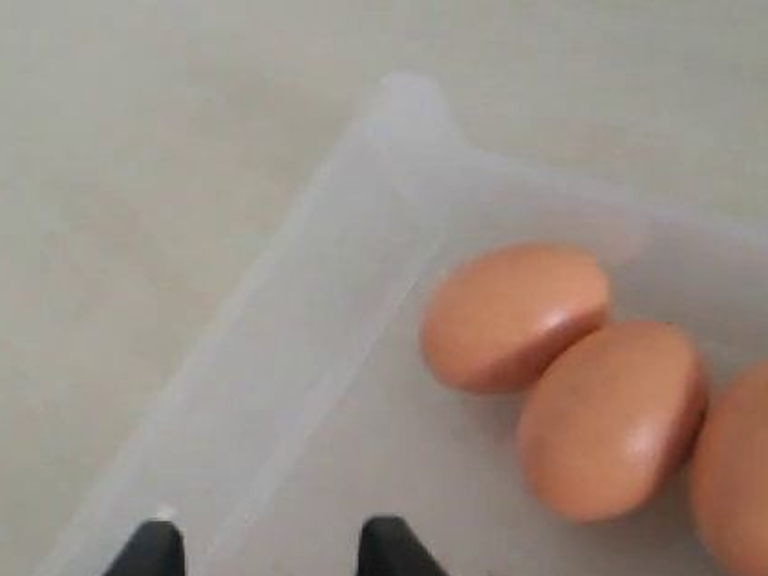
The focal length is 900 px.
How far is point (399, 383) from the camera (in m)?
0.326
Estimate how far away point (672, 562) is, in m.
0.252
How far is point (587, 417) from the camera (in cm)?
24.4
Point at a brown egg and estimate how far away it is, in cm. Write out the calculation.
Location: (516, 306)
Edges: (434, 375), (584, 250)
Size in the image = √((584 − 434)² + (375 − 250)²) = 195 px
Real size ≈ 5.6 cm
Depth = focal length × real size / size in the image = 900 × 5.6 / 195 = 25.8 cm
